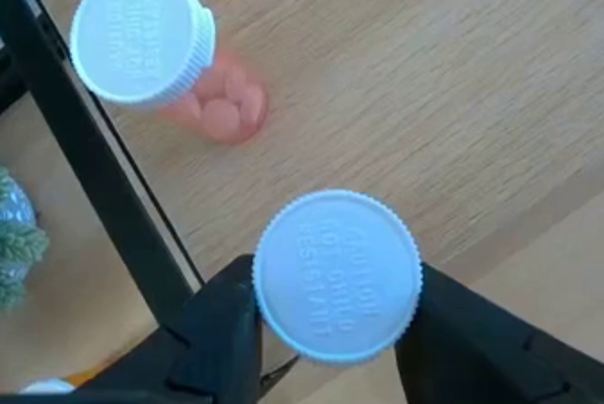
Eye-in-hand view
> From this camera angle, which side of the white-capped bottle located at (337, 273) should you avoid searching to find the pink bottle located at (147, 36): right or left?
right
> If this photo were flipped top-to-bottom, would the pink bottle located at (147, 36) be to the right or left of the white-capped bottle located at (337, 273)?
left
